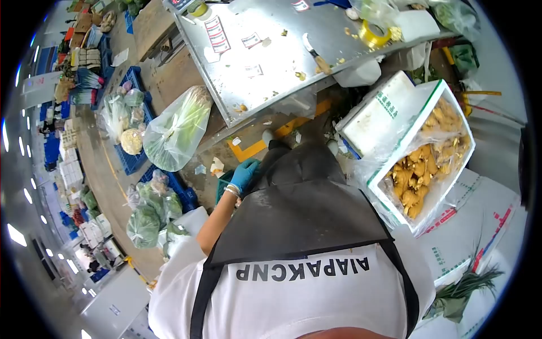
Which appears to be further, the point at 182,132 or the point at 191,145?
the point at 191,145

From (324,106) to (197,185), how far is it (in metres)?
1.43

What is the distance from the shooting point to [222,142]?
151.4 centimetres

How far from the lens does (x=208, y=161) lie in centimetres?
163.7

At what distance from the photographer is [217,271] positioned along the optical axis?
174 millimetres

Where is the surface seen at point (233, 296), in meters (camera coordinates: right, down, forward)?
(-0.036, 0.138, 0.147)

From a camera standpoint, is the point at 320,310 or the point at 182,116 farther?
the point at 182,116

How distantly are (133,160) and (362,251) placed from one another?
2.44 m

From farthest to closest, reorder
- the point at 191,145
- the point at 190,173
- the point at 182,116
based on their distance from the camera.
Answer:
the point at 190,173 → the point at 191,145 → the point at 182,116

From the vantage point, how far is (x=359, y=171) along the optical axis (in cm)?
55.8

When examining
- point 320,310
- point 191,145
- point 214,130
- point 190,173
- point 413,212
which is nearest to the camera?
point 320,310

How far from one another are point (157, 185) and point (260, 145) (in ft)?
3.78

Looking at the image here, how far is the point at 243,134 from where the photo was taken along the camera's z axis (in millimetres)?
1457

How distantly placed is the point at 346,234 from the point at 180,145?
0.83 meters

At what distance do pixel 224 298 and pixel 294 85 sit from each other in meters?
0.60

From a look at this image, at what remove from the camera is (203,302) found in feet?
0.46

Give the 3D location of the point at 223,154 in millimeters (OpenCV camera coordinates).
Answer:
(-397, -117, 1536)

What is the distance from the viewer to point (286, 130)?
4.526 feet

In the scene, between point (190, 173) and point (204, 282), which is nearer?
point (204, 282)

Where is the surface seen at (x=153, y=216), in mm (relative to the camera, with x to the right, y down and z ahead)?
(-1127, 485, 1400)

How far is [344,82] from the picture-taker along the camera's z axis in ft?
2.57

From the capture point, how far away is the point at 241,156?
1.55 meters

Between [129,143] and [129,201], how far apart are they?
0.73 metres
